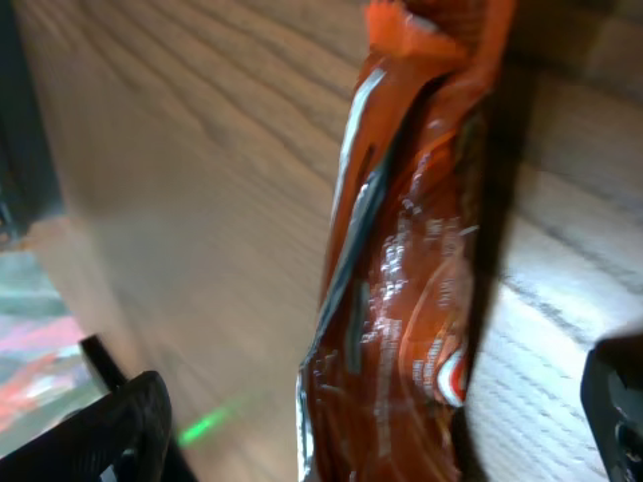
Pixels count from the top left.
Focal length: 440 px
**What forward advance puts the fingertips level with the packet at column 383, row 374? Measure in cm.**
1.1 centimetres

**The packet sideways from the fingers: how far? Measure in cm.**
right by 0.4 centimetres

